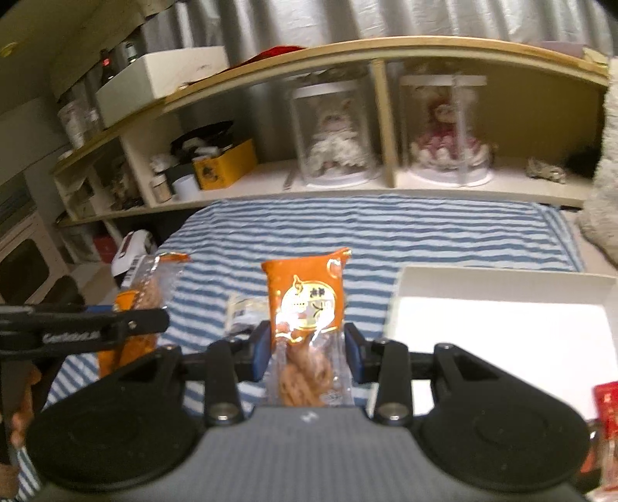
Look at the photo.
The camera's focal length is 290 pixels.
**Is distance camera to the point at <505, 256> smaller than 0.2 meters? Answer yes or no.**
No

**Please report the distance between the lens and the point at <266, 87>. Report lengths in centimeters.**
About 75.2 centimeters

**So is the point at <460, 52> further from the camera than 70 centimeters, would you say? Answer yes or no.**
No

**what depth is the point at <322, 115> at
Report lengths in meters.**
About 0.538 meters

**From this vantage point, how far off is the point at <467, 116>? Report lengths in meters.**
About 0.415 meters

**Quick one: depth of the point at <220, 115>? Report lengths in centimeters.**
About 84.8 centimeters

